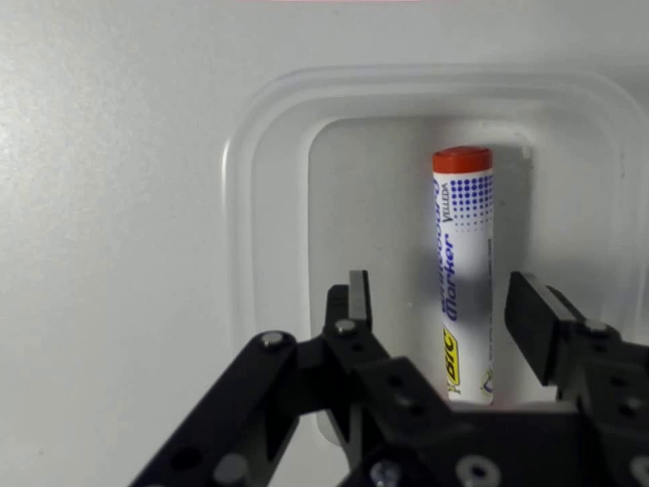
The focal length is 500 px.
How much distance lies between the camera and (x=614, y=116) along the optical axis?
168mm

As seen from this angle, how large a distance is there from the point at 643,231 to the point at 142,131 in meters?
0.190

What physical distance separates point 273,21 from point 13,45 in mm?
94

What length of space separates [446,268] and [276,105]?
84 millimetres

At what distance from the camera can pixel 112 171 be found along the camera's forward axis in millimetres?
195

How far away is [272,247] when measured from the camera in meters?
0.196

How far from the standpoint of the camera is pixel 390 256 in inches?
7.56

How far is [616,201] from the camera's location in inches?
6.95

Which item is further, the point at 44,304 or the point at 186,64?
the point at 44,304

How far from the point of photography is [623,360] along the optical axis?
0.104 metres

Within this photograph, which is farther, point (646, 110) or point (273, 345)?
point (646, 110)

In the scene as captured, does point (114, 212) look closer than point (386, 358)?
No

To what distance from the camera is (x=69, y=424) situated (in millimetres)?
232

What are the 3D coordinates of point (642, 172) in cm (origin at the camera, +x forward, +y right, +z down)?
(17.3, 11.5, -2.6)

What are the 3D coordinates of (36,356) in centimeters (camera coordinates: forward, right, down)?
(22.3, -12.5, 4.9)

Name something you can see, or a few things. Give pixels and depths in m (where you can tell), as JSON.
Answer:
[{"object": "marker", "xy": [467, 224], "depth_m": 0.165}, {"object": "clear plastic bowl", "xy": [276, 202]}]

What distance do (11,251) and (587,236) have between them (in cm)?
22.8

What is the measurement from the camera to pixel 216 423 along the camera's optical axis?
9.3 cm
